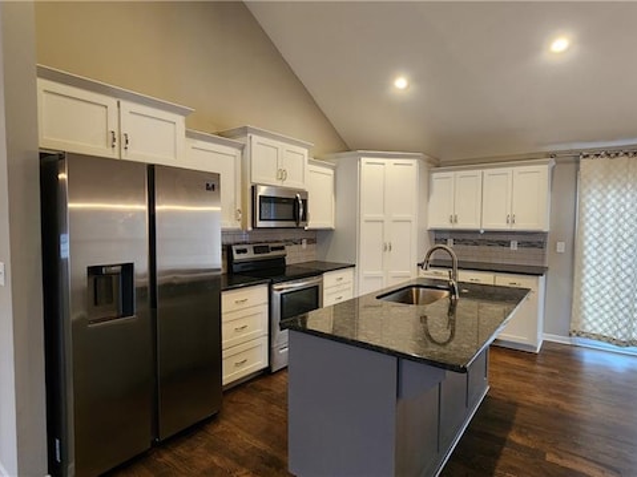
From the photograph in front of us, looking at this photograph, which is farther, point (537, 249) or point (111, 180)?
point (537, 249)

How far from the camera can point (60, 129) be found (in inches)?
89.6

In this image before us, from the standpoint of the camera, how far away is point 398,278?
4.52 meters

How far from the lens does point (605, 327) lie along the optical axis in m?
3.92

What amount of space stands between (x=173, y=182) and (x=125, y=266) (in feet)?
1.83

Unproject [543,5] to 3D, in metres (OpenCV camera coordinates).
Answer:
(1.71, -1.76, 2.73)

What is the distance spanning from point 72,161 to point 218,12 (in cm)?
245

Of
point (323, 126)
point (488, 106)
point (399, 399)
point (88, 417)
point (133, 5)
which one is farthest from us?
point (323, 126)

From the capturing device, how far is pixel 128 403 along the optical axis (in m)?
2.19

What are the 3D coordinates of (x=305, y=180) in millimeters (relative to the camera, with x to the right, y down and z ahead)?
(-132, -630, 4080)

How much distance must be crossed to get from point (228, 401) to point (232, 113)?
2.63m

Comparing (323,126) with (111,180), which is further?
(323,126)

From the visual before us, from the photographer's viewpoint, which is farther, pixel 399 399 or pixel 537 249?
pixel 537 249

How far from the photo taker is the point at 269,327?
3.41 m

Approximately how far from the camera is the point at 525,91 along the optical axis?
353 centimetres

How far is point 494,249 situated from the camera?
15.2 ft

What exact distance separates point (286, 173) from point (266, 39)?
1.51 metres

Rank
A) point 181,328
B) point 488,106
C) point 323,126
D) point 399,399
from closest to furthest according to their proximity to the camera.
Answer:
1. point 399,399
2. point 181,328
3. point 488,106
4. point 323,126

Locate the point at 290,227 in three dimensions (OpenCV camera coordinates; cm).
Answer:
(-28, -11, 393)

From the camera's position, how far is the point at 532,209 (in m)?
4.10

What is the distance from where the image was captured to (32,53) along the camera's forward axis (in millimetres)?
1918

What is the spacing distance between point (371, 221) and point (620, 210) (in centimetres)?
266

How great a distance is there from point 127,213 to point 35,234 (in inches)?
16.0
